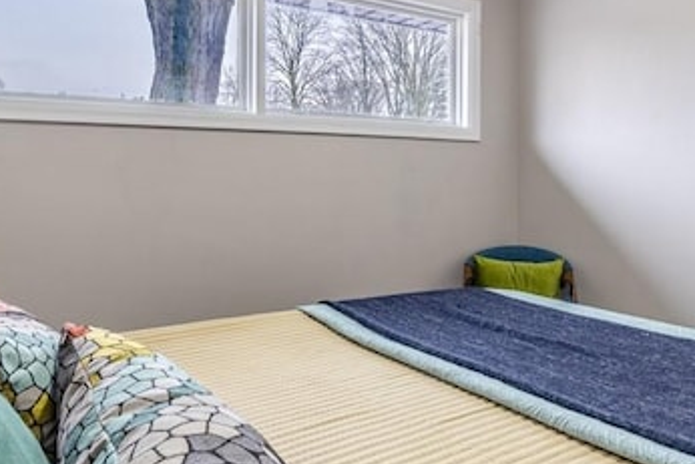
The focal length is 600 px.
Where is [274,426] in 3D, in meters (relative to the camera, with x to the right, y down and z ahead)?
(-0.14, 0.38, 1.23)

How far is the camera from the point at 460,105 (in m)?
3.46

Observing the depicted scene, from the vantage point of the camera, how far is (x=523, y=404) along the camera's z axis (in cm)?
125

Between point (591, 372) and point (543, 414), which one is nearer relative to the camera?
point (543, 414)

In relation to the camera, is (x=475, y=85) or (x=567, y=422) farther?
(x=475, y=85)

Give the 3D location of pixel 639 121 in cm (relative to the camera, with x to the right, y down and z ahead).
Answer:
(151, -57, 287)

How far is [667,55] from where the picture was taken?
2.71 metres

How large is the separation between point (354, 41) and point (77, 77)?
135cm

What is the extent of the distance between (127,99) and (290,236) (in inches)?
36.4

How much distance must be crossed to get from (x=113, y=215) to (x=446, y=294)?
139 cm

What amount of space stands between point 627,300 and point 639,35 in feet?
4.51

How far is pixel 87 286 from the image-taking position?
2537mm

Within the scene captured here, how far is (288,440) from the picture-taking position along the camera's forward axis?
1.17m

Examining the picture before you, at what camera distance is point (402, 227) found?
3.24 m

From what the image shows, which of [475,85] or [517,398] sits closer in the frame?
[517,398]

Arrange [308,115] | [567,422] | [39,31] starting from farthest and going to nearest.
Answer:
1. [308,115]
2. [39,31]
3. [567,422]

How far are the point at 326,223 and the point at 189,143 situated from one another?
75cm

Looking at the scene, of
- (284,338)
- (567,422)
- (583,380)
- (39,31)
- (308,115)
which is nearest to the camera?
(567,422)

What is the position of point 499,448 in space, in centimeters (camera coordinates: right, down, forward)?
(28, 40, 110)

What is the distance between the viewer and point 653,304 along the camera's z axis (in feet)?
9.37

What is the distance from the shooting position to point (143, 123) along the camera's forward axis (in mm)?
2584

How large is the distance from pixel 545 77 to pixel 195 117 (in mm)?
2016

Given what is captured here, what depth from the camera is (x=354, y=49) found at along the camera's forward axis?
10.4 feet
